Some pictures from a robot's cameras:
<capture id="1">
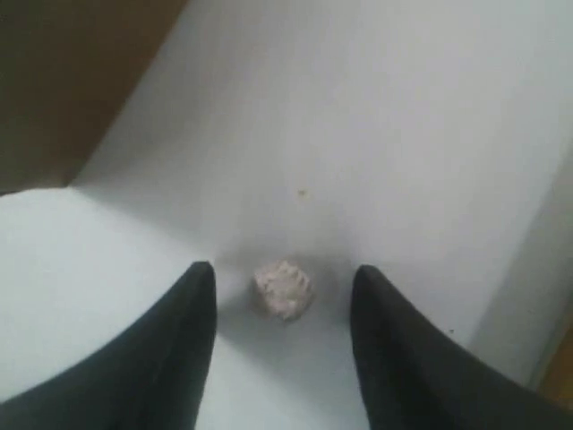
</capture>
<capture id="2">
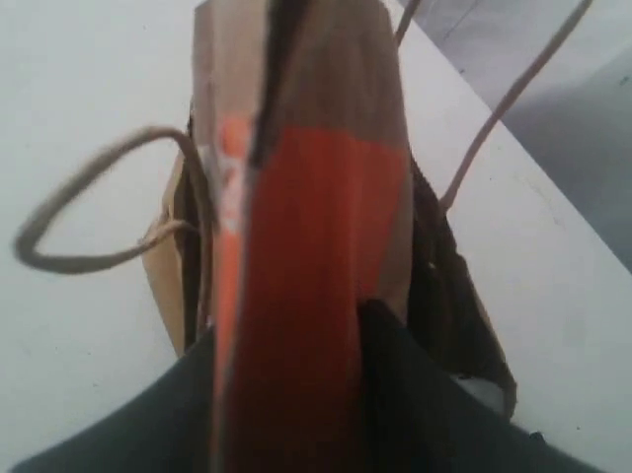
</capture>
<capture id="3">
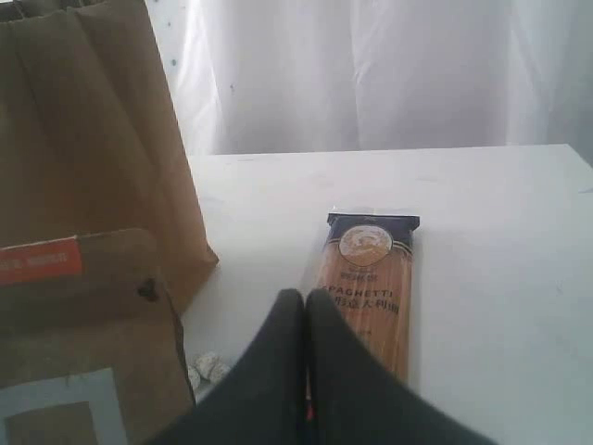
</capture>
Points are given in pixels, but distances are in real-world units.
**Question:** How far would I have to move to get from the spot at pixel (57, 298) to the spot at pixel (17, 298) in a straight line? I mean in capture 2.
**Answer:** 2.8 centimeters

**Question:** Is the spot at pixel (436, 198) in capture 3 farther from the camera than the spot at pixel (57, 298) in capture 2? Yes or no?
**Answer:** Yes

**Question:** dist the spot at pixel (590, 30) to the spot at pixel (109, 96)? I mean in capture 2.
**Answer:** 51.2 centimeters

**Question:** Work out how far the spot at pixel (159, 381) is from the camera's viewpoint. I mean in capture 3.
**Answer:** 24.0 centimeters

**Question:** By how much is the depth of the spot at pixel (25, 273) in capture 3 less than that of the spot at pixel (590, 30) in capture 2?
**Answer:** 32.3 centimeters

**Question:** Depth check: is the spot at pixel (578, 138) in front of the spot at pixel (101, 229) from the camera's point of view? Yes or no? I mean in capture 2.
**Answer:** No

